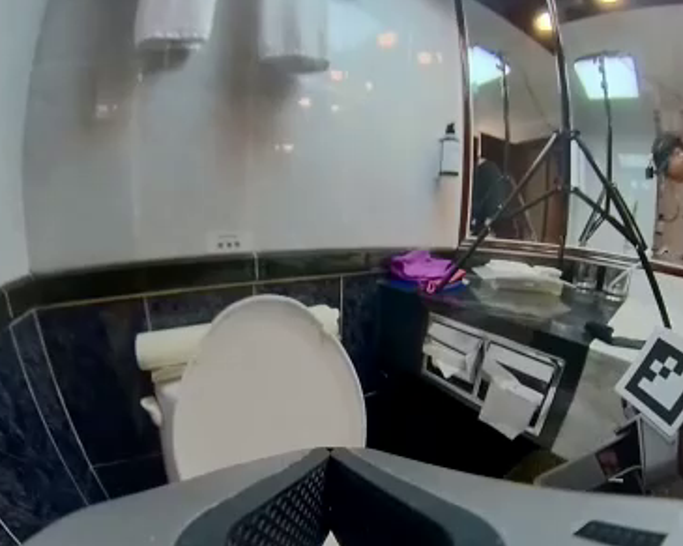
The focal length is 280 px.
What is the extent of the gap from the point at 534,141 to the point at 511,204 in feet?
2.340

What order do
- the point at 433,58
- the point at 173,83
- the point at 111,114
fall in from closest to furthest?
the point at 111,114, the point at 173,83, the point at 433,58

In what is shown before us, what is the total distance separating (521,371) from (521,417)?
0.311 feet

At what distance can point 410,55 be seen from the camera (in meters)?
0.750

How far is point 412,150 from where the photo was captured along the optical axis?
0.799 meters

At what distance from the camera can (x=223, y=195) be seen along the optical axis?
1.810 ft

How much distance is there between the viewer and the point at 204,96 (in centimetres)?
49.7

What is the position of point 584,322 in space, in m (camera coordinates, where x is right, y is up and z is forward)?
(0.493, -0.087, 0.470)

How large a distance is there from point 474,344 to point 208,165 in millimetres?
660

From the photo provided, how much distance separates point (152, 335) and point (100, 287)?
145 mm

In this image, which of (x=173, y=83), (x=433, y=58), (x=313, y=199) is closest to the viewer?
(x=173, y=83)

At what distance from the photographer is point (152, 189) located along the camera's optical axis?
1.564ft

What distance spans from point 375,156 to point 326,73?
0.788ft

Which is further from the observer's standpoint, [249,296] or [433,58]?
[433,58]

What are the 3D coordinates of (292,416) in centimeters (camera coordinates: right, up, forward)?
(-8.5, -25.2, 45.3)

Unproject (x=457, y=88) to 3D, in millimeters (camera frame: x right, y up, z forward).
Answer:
(400, 643, 871)

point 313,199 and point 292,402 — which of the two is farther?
point 313,199

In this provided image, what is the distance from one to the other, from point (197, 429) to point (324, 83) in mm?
771

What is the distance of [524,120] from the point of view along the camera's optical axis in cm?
104.4

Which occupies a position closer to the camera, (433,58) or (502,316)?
(502,316)

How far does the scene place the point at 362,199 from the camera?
2.407 feet

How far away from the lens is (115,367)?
46.8cm

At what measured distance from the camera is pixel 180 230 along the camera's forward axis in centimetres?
51.6
